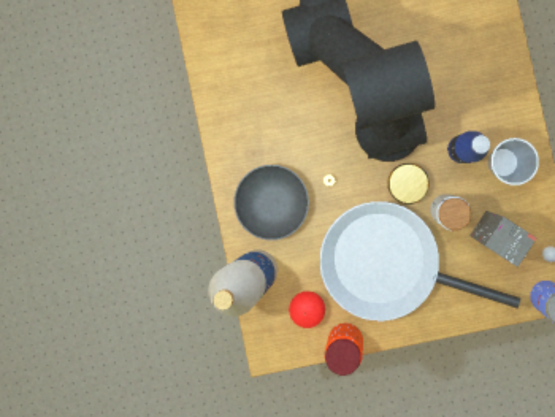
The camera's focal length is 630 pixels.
The bottle seen at (468, 148) sits 1.10m from the camera.
The cup seen at (514, 160) sits 1.26m from the camera.
The jar seen at (344, 349) sits 1.21m from the camera.
Pixel (411, 195) sits 1.27m from the camera.
